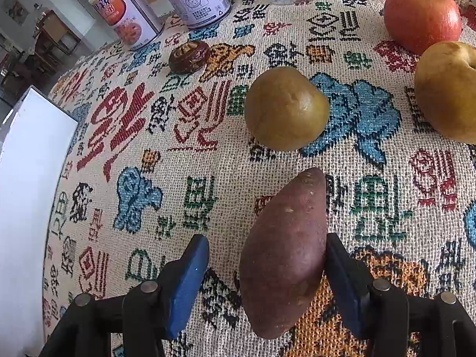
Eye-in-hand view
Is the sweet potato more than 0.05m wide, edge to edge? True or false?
False.

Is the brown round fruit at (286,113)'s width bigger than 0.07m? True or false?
False.

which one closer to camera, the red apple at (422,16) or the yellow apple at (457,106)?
The yellow apple.

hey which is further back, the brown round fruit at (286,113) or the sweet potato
The brown round fruit.

